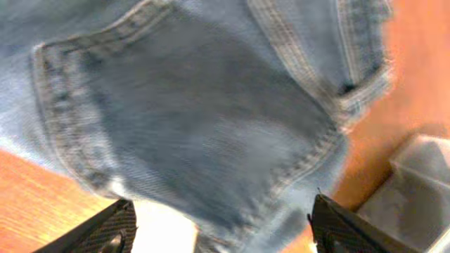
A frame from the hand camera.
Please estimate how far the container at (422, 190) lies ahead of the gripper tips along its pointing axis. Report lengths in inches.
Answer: 5.9
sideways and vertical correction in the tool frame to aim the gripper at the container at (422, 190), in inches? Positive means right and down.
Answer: (9.7, 4.9)
